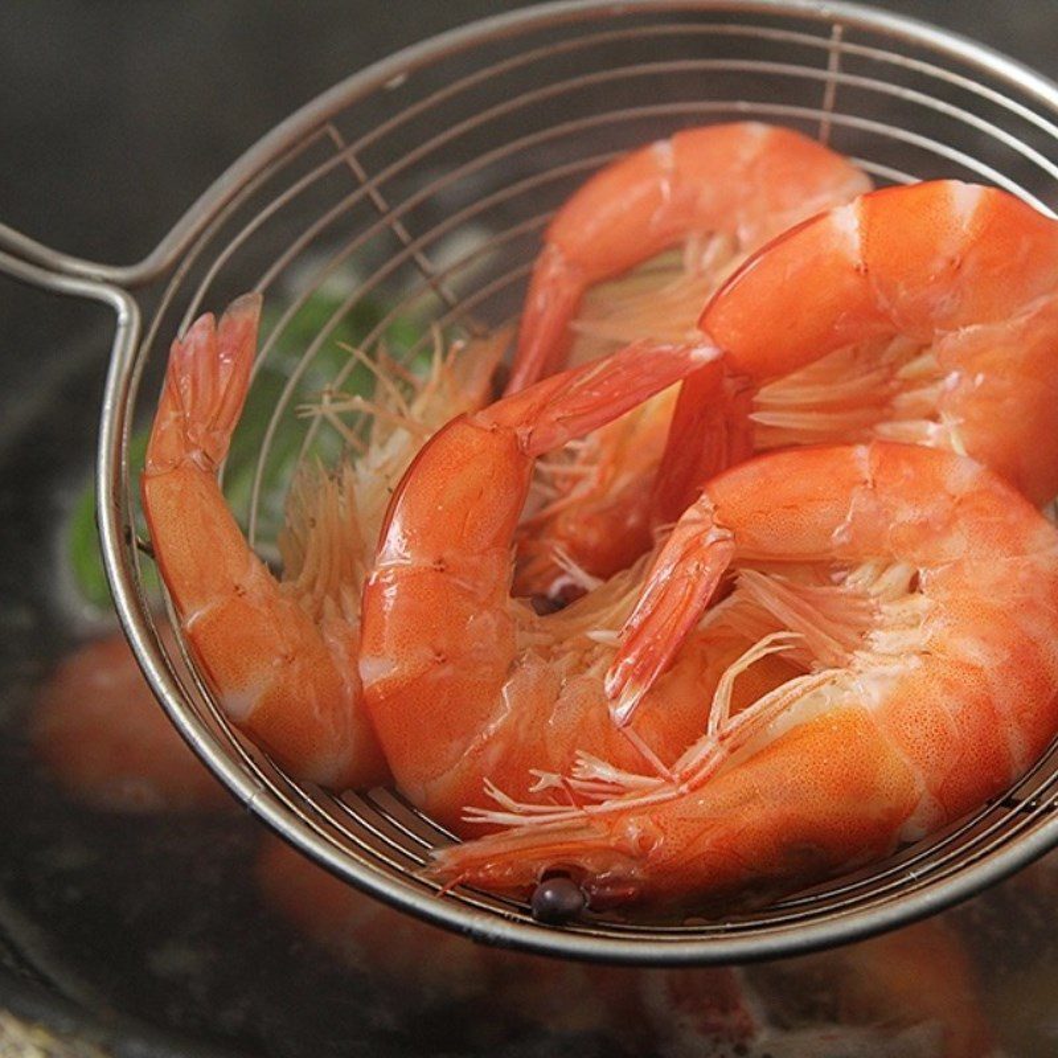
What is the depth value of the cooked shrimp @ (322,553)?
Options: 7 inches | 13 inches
13 inches
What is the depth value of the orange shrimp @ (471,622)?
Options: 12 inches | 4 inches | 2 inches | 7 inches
12 inches
